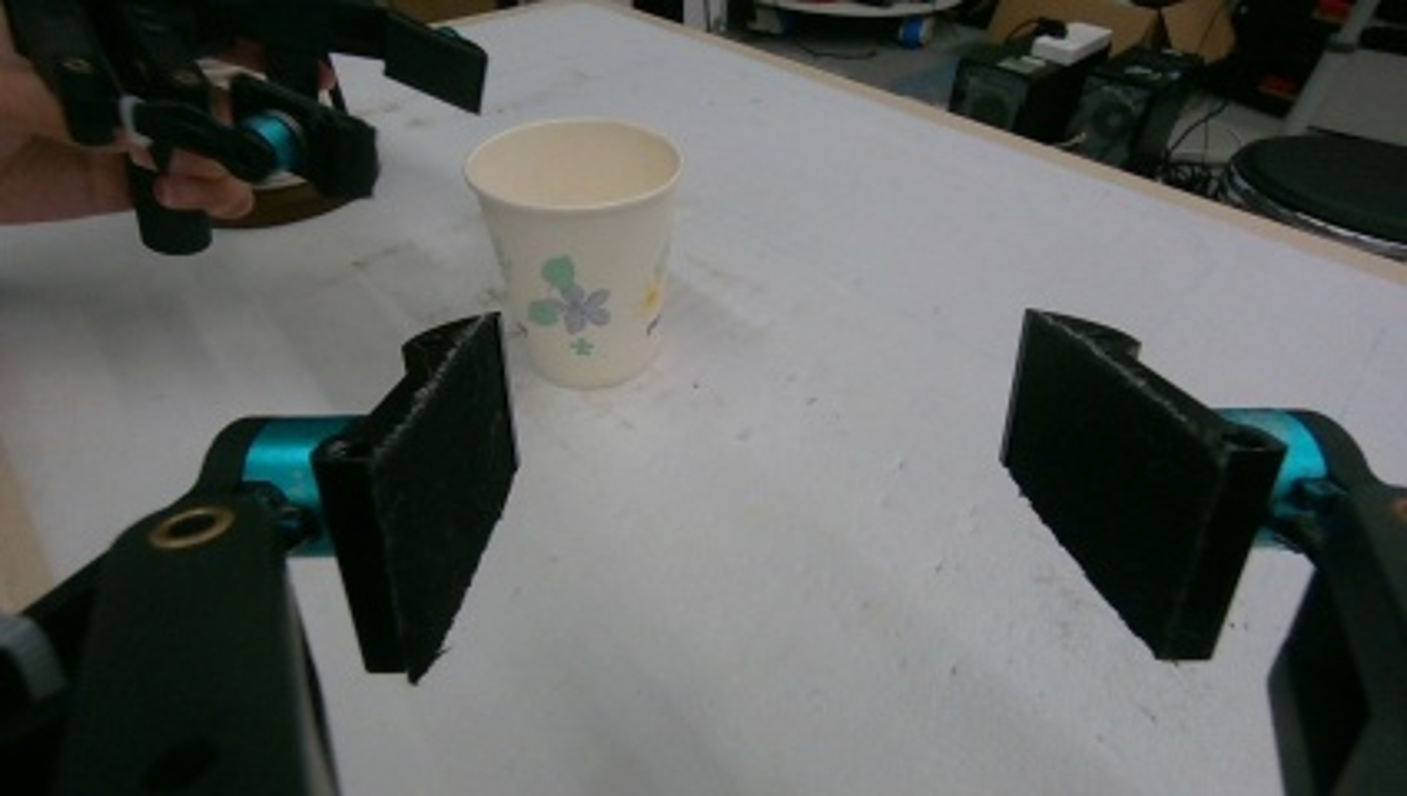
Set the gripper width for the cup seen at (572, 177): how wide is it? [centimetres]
5.8 centimetres
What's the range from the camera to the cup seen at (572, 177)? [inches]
10.7 inches
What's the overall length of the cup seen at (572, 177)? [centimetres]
9.8 centimetres
